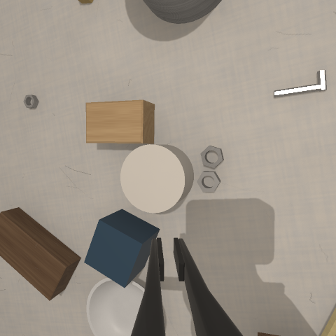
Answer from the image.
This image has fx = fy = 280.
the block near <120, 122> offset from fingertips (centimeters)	left 3.1; up 5.8; forward 10.6
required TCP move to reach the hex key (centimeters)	right 10.4; up 8.2; forward 8.0
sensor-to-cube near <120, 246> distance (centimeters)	22.4
